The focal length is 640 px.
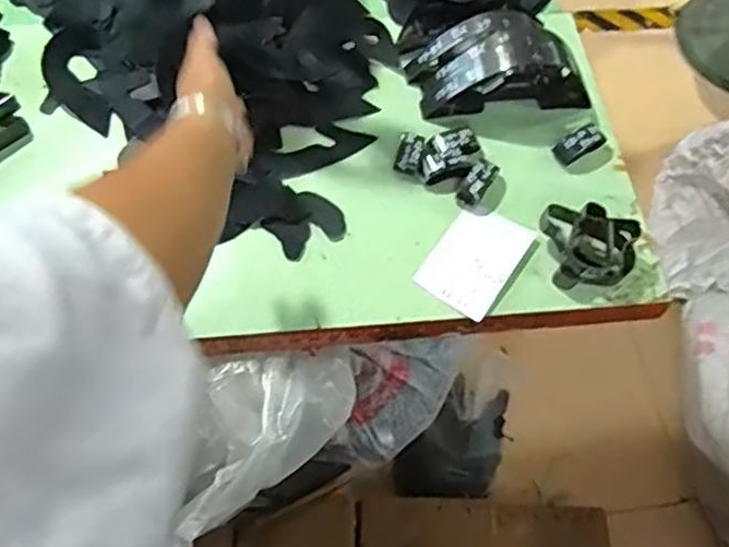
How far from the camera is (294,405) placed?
2.626 ft

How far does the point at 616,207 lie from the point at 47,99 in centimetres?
83.3

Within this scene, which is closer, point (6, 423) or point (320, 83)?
point (6, 423)

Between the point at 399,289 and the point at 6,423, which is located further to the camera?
the point at 399,289

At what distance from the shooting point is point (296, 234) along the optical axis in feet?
2.818

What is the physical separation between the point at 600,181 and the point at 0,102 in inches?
32.90

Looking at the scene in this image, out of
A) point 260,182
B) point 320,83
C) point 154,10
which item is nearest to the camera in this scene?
point 154,10

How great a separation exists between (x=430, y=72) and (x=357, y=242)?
29.7 cm

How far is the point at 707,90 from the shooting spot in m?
1.988

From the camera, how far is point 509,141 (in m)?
0.954

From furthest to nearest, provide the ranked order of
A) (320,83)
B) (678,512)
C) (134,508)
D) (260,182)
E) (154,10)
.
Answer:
1. (678,512)
2. (320,83)
3. (260,182)
4. (154,10)
5. (134,508)

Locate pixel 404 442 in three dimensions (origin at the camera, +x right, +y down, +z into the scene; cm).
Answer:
(5.6, 24.2, 94.7)

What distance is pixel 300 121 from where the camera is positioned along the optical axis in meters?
0.942

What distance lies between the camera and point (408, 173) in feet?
2.962

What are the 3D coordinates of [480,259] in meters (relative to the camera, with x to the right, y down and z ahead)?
(0.154, -0.021, 0.866)

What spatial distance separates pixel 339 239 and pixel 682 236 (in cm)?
115.2

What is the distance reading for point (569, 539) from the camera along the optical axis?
133.3 centimetres

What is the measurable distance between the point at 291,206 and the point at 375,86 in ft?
0.791

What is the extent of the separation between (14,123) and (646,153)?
1.631 metres

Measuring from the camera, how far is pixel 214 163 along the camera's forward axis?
0.473 metres

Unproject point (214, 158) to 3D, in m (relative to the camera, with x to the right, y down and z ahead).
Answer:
(-0.114, -0.087, 0.478)

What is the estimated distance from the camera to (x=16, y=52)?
0.912 metres
